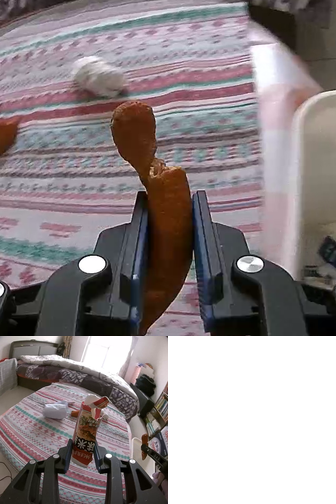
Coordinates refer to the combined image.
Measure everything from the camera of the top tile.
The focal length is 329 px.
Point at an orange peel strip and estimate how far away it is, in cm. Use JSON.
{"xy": [158, 179], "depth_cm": 10.8}
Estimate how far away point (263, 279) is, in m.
0.070
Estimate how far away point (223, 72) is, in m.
0.327
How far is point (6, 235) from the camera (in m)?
0.265
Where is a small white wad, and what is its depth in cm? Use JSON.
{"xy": [99, 76], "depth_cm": 33.8}
